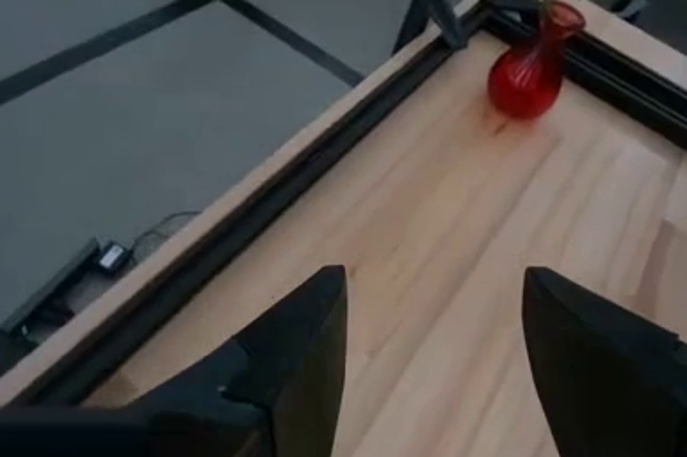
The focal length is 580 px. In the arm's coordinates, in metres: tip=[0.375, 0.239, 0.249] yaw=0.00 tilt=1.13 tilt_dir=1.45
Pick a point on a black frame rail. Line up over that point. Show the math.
Black frame rail: at (266, 201)
Spot straight below the gripper: below the image
Gap right in the image ≈ -0.046 m
Gap up in the image ≈ 0.216 m
Image right, in the arm's axes = (cos(yaw), sin(yaw)) = (cos(0.00), sin(0.00)) = (1.000, 0.000)
Image up, in the arm's axes = (-sin(yaw), cos(yaw)) = (0.000, 1.000)
Move = gap right * image right + gap up * image up = -0.046 * (1.000, 0.000) + 0.216 * (0.000, 1.000) = (-0.046, 0.216) m
New position = tip + move = (0.375, 0.239) + (-0.046, 0.216) = (0.329, 0.455) m
Distance to move = sqrt((-0.046)^2 + 0.216^2) = 0.221 m
Already lined up (within 0.02 m)? 0.221 >= 0.02, so no
